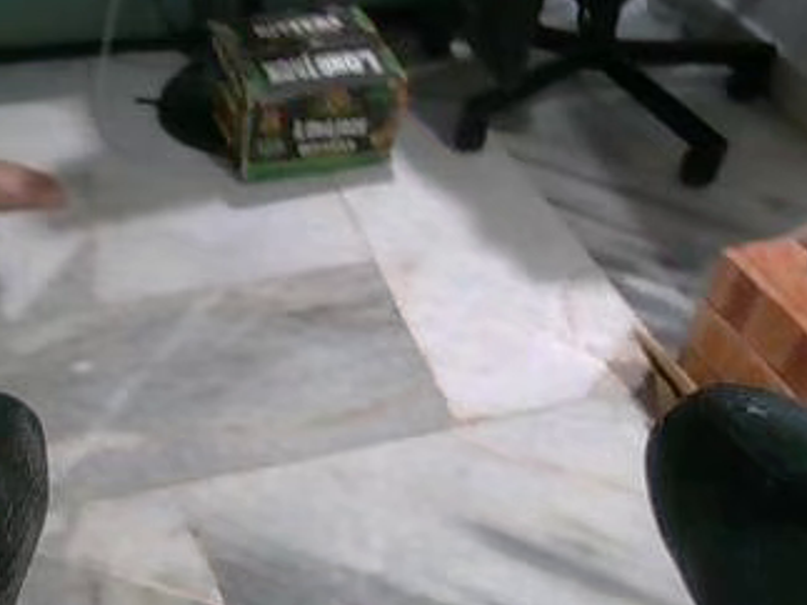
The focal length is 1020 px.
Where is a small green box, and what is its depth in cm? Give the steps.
Pixel: (313, 96)
Opposite edges: (217, 104), (405, 78)
Span in the image = √((405 - 217)² + (104 - 78)²) = 190 px
Real span ≈ 25.7 cm
Depth = focal length × real span / span in the image = 1020 × 25.7 / 190 = 138.0 cm
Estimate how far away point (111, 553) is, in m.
0.963
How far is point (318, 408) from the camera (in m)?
1.101
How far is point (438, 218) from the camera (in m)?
1.345
